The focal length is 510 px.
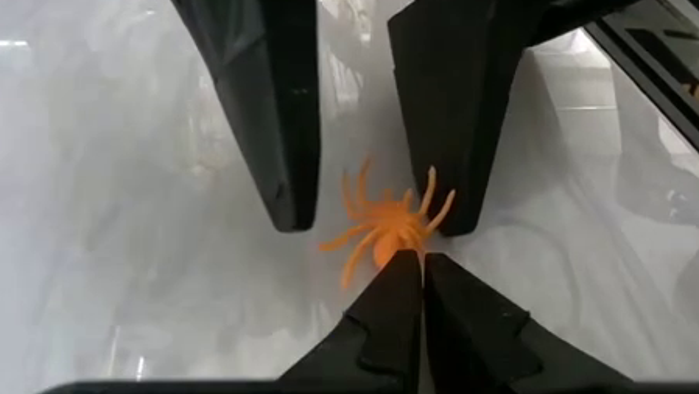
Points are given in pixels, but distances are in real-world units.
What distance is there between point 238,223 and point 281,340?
0.101 feet

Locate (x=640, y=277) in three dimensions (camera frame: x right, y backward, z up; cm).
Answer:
(6.9, -11.6, -1.9)

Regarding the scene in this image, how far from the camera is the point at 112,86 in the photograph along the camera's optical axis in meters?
0.147

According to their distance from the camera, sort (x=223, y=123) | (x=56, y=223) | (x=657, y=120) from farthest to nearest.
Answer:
1. (x=657, y=120)
2. (x=223, y=123)
3. (x=56, y=223)

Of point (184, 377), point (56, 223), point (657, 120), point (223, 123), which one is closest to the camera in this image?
point (184, 377)

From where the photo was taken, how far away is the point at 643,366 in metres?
0.100

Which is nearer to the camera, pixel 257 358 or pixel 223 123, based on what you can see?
pixel 257 358

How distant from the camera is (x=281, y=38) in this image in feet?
0.307

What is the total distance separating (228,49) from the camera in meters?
0.096

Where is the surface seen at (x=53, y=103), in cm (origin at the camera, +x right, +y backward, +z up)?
(-8.0, -14.0, 2.5)

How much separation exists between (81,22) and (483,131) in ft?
0.455

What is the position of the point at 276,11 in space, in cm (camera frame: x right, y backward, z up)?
(-1.3, -9.3, 3.4)

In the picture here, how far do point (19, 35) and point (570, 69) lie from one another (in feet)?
0.611

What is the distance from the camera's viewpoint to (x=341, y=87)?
15.8 cm

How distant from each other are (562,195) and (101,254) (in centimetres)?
11.3

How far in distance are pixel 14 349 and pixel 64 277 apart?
0.61 inches

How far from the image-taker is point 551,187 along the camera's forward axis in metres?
0.135

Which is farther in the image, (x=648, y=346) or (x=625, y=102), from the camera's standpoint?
(x=625, y=102)

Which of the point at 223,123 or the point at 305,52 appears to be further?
the point at 223,123

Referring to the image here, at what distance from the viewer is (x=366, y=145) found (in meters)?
0.139

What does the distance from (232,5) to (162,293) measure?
0.189 ft

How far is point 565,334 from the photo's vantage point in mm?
104

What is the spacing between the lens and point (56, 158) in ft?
0.414
